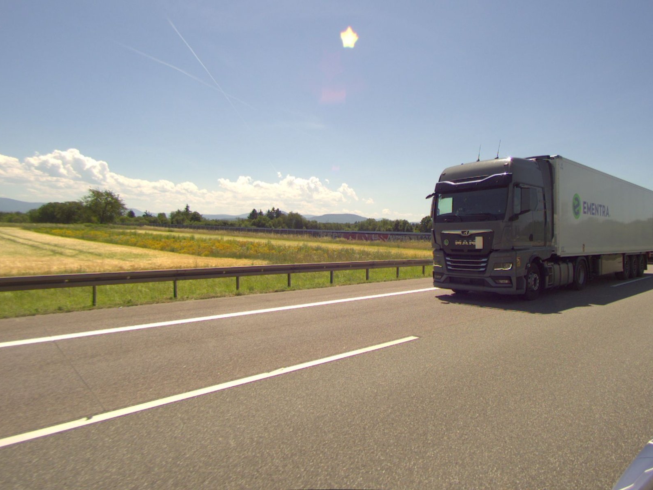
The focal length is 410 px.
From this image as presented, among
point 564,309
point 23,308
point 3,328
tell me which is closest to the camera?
point 3,328

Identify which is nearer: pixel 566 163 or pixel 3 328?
pixel 3 328

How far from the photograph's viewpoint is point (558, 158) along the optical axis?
1174 cm

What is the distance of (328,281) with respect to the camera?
15.9 meters

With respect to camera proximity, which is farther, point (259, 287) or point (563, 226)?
point (259, 287)

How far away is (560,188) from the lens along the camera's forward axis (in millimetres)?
11726

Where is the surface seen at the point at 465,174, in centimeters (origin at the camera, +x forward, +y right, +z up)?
(1133, 392, 191)

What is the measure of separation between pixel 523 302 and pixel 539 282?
1285 millimetres

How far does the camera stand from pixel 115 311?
9.02 meters

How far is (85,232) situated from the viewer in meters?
69.3

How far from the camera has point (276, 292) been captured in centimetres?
1209

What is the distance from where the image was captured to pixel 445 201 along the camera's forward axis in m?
11.7

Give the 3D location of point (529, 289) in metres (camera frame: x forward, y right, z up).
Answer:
(10.38, 5.28, -1.11)

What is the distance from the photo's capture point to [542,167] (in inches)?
439

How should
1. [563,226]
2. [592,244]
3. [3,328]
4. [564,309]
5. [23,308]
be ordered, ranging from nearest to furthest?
[3,328]
[564,309]
[23,308]
[563,226]
[592,244]

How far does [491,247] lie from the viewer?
34.2 ft

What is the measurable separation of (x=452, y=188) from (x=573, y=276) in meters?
4.81

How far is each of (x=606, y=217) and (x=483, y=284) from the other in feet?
23.5

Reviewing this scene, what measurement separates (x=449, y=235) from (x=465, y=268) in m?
1.06

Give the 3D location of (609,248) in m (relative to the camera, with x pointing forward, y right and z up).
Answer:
(14.45, 10.28, -0.10)

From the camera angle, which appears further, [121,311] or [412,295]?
[412,295]

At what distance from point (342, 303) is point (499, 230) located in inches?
173

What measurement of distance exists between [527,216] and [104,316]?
33.4 ft
